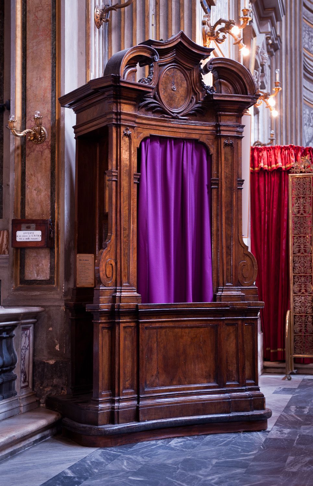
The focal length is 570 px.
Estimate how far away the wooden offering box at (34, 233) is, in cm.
500.0
